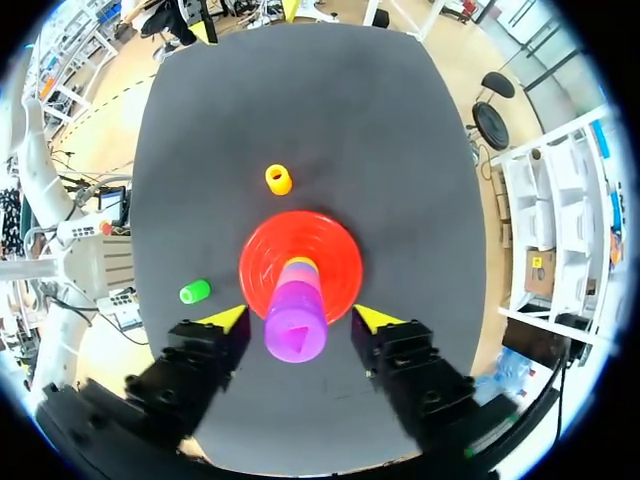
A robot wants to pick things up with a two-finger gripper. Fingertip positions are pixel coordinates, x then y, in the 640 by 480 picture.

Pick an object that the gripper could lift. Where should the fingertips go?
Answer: [[191, 276], [204, 305]]

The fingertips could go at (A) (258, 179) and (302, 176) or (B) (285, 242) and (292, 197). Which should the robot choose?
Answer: A

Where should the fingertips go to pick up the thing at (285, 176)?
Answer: [[263, 191], [296, 175]]

